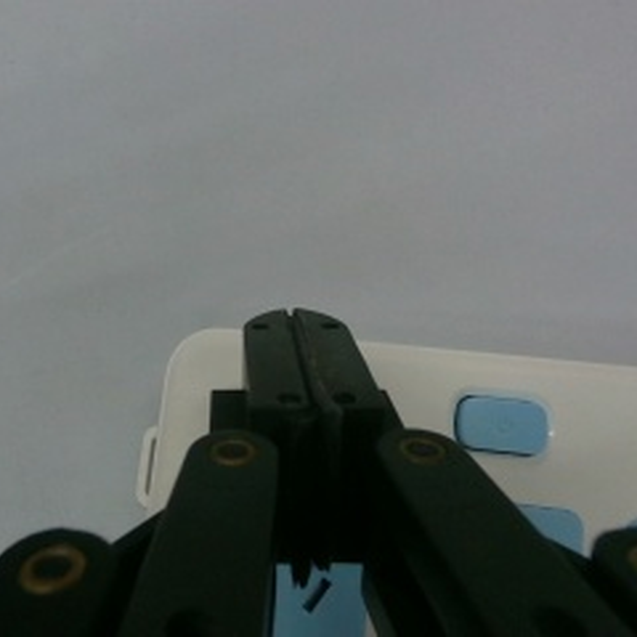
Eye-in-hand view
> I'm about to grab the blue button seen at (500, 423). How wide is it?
1.1 centimetres
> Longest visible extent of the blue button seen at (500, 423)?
1.8 centimetres
